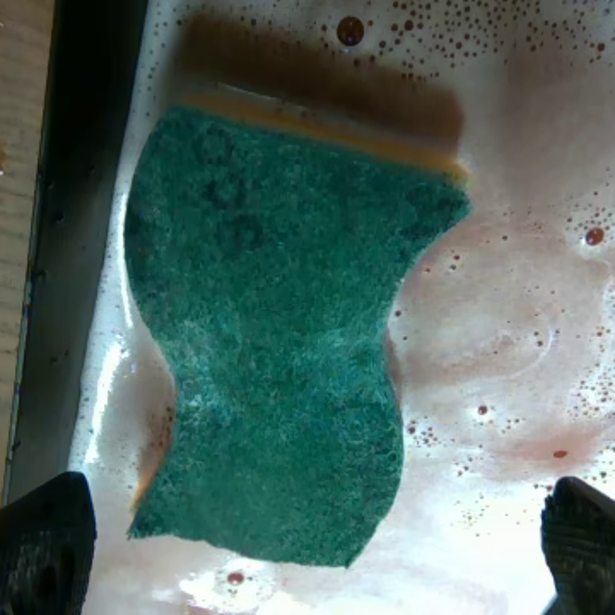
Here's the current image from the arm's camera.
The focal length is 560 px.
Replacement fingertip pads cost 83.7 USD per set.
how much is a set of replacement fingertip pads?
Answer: 83.7 USD
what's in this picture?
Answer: A wavy-edged sponge with a green scouring face lies on a wet, pale surface dotted with reddish-brown droplets or bubbles, with dark gripper tips at the lower corners.
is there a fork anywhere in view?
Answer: No, no fork in view.
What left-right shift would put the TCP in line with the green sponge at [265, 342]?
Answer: left: 12 mm
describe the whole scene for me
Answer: A sponge with a green scrubby top and orange-yellow sides sits on a shiny, wet, whitish surface with scattered reddish-brown spots. A dark strip and some light wood-like material run along the left edge. Two black gripper fingertips show at the bottom left and bottom right.
